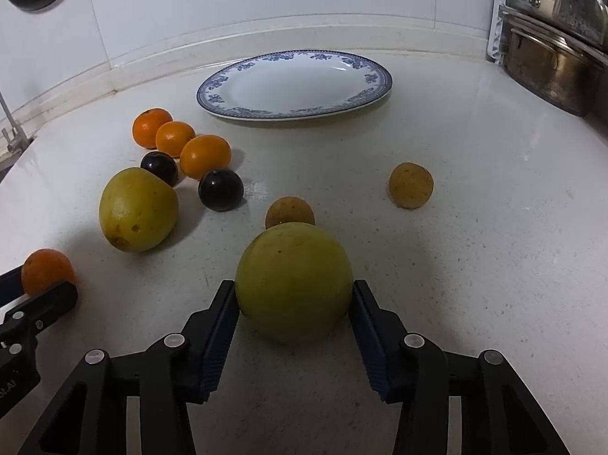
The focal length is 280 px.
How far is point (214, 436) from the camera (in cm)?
8.5
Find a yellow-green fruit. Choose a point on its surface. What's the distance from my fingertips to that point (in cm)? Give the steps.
Where the fingertips would meet: pixel (296, 288), depth ≈ 12.9 cm
Yellow-green fruit: pixel (293, 275), depth ≈ 9.1 cm
Forward = object depth - fingertip depth = 9.1 - 12.9 = -3.8 cm
Right of the fingertips ≈ -0.1 cm
Down from the fingertips ≈ -1.5 cm
Straight-line distance = sqrt(forward^2 + right^2 + down^2) = sqrt((-3.8)^2 + (-0.1)^2 + (-1.5)^2) = 4.1 cm
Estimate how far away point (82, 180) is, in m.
0.22
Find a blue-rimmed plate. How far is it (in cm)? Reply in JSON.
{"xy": [295, 83], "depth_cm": 29.7}
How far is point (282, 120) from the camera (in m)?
0.22
